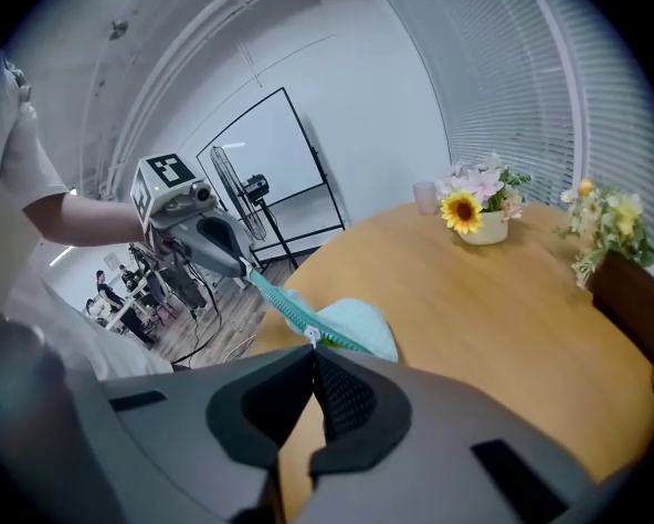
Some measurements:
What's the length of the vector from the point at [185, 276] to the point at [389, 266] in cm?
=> 277 cm.
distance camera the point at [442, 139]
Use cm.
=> 117 cm.
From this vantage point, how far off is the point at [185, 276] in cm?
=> 200 cm.
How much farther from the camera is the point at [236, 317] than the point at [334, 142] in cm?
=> 29 cm.
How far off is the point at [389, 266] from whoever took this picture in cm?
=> 39 cm.
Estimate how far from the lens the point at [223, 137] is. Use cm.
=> 131 cm.
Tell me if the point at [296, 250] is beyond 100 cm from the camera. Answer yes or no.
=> Yes.
